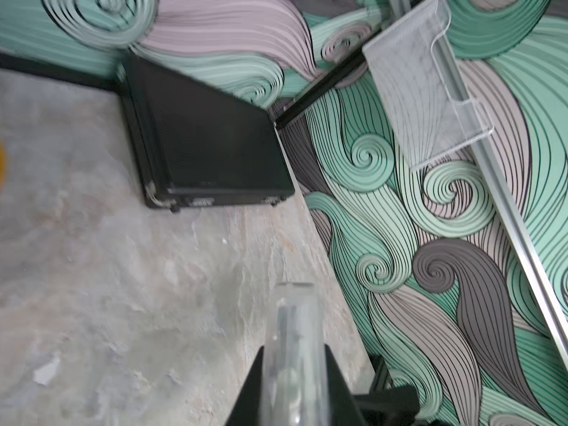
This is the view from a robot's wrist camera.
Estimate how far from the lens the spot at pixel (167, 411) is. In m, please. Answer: 0.282 m.
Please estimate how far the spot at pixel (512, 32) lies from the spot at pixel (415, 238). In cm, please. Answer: 42.9 cm.
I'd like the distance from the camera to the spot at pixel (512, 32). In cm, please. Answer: 44.9 cm.
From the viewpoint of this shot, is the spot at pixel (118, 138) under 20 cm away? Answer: No.
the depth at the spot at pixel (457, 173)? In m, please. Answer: 0.529 m.
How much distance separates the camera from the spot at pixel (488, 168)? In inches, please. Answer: 18.8 in.
